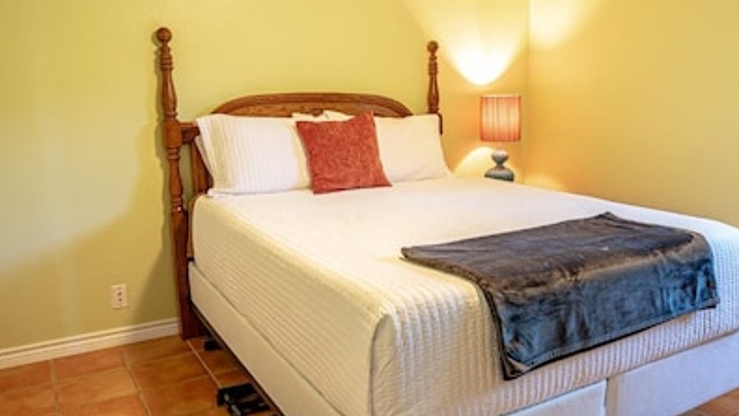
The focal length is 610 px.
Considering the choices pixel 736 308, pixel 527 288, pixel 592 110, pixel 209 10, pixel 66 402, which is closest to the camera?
pixel 527 288

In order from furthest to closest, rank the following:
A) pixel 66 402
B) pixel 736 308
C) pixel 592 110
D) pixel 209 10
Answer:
pixel 592 110 > pixel 209 10 > pixel 66 402 > pixel 736 308

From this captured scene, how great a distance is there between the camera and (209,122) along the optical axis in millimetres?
3095

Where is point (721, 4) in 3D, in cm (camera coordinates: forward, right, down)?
(298, 180, -104)

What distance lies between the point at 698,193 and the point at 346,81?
2.08 metres

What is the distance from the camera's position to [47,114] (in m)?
2.92

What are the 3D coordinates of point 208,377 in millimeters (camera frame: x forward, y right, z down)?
(2822, -716, 761)

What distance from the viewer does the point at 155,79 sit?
3108 millimetres

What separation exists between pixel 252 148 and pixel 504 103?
1.70 meters

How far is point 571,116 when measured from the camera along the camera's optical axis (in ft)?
12.9

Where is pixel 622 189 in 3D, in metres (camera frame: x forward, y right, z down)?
(3.65, 1.56, -0.12)

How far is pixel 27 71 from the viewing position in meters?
2.87

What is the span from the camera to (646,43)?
3390 mm

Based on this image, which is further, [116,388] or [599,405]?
[116,388]

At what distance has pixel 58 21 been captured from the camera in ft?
9.47

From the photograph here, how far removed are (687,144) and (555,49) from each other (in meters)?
1.18

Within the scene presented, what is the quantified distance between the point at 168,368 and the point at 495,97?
8.05ft

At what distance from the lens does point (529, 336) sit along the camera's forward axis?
156 cm

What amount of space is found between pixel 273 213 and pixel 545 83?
2.40m

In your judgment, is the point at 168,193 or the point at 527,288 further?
the point at 168,193

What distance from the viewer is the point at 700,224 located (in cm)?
215

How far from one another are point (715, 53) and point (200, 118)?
2.66 meters
